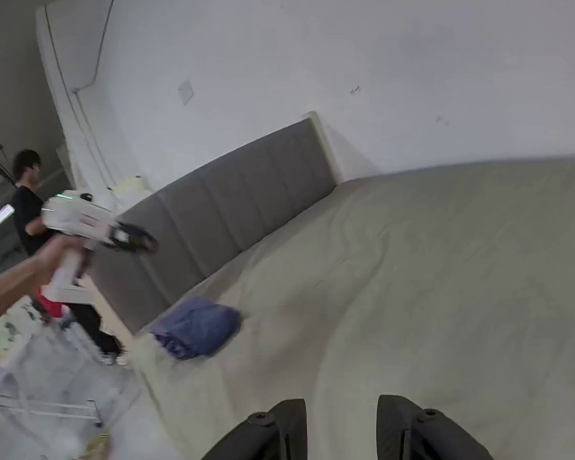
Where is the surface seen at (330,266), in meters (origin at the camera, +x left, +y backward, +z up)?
(-0.099, -0.686, -0.086)

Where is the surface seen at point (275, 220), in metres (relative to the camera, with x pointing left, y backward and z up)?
(0.050, -1.223, 0.038)

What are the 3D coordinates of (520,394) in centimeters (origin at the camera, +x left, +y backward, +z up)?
(-24.3, -21.0, -17.2)

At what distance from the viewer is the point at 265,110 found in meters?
1.627

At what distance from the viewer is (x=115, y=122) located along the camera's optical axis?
3876 mm

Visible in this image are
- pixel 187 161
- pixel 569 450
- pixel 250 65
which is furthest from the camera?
pixel 187 161

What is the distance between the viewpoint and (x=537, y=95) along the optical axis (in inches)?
25.89

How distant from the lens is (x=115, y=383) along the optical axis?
70.54 inches

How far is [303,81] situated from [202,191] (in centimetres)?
74.3

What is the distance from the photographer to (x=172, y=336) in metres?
0.584

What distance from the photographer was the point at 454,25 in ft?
2.458

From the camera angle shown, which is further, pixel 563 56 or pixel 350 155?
pixel 350 155

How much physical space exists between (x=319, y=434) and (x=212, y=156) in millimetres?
2245

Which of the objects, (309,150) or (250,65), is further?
(250,65)

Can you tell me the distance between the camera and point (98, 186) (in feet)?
13.557

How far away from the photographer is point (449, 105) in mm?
917

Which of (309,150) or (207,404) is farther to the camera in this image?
(309,150)

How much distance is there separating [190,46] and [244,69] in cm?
62.9

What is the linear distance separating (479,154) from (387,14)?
2.106 feet

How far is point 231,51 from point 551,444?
1998mm

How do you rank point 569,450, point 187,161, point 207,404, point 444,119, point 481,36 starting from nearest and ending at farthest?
point 569,450 → point 207,404 → point 481,36 → point 444,119 → point 187,161

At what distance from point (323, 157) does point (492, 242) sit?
1.018m

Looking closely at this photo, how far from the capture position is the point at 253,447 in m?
0.068
